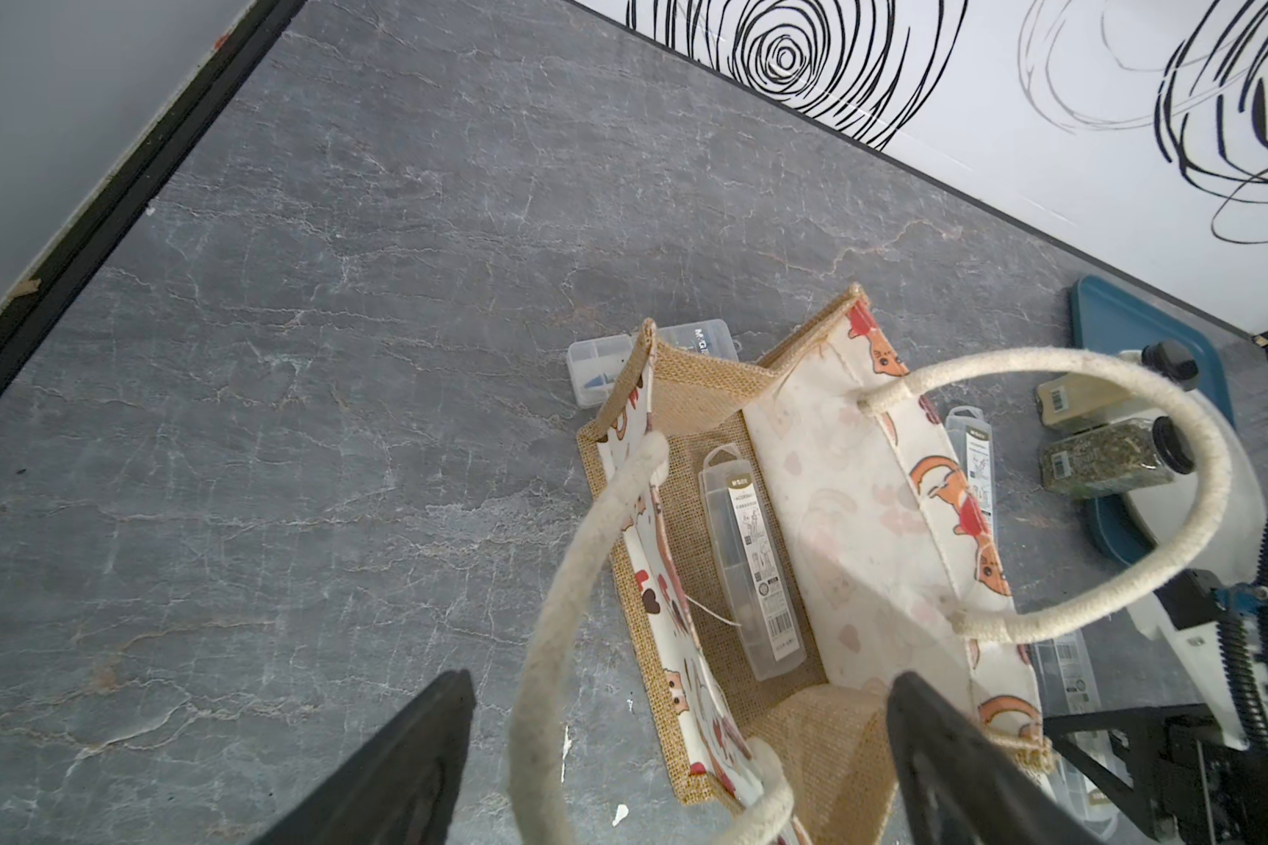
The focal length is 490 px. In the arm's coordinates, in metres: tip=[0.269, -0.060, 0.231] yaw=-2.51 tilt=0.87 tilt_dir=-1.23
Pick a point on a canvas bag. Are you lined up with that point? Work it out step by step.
Canvas bag: pixel (819, 497)
Spot straight below the gripper: (560, 631)
Offset right in the image ≈ 0.155 m
Offset up in the image ≈ 0.074 m
Image right, in the arm's axes = (cos(yaw), sin(yaw)) = (cos(-2.51), sin(-2.51)) = (-0.807, -0.590)
Image up, in the arm's axes = (-sin(yaw), cos(yaw)) = (0.590, -0.807)
Move = offset right · image right + offset up · image up = 0.155 · (-0.807, -0.590) + 0.074 · (0.590, -0.807) = (-0.081, -0.151) m
Target = tip + move = (0.269, -0.060) + (-0.081, -0.151) = (0.188, -0.211) m
Distance to move = √((-0.081)² + (-0.151)²) = 0.171 m
Lined up (within 0.02 m)? 0.171 ≥ 0.02, so no
